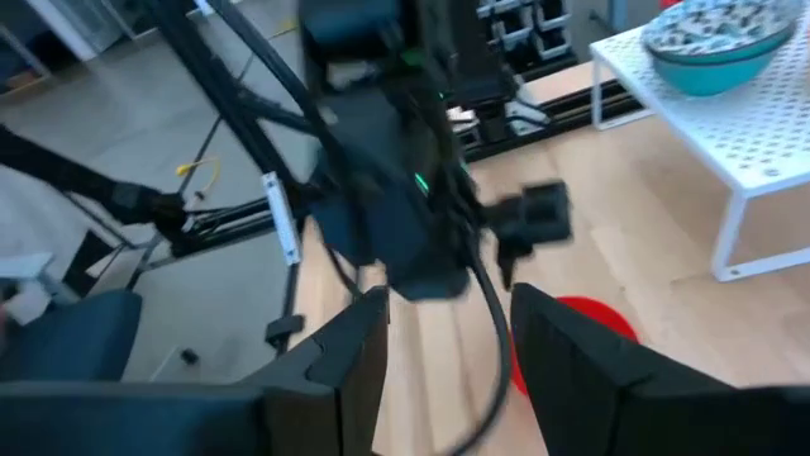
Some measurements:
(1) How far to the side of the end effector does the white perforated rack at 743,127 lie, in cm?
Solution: I'd say 29.8 centimeters right.
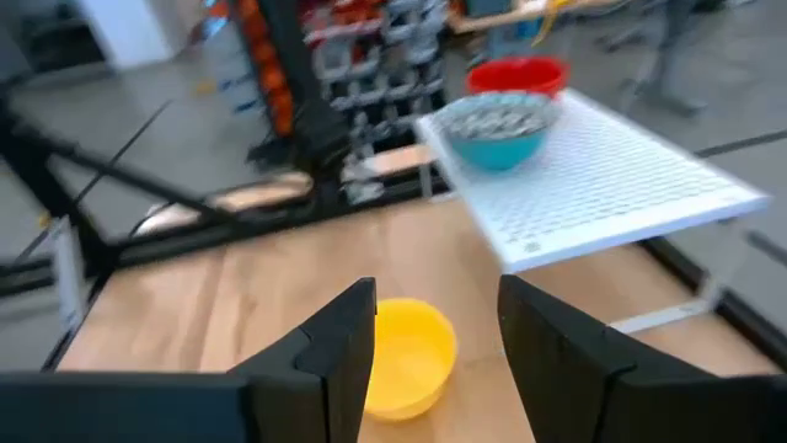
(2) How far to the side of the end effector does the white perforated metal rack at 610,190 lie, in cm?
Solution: I'd say 18.3 centimeters right.
